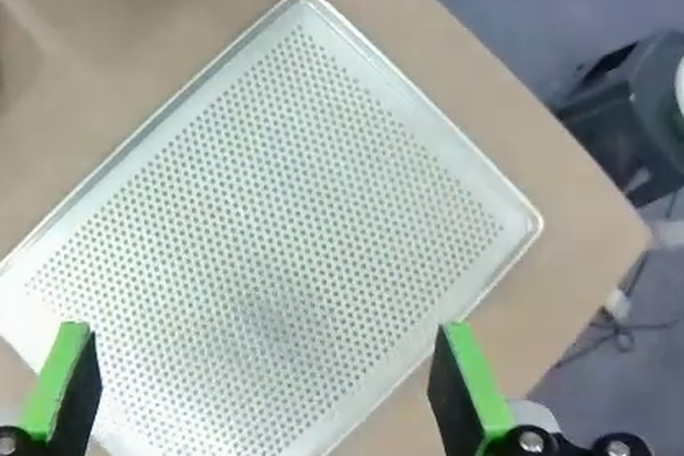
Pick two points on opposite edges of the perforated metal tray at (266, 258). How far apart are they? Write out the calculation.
Real size ≈ 30.6 cm
Opposite edges: (134, 136), (385, 396)
Apparent size = sqrt((385 - 134)^2 + (396 - 136)^2) = 361 px
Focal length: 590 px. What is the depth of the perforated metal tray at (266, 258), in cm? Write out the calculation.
Distance = focal length * real size / apparent size = 590 * 30.6 / 361 = 50.0 cm
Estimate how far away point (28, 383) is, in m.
0.475
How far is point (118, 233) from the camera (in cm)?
49.3
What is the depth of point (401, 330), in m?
0.473
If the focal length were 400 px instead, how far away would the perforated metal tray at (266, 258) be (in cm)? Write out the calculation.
Distance = focal length * real size / apparent size = 400 * 30.6 / 361 = 33.9 cm
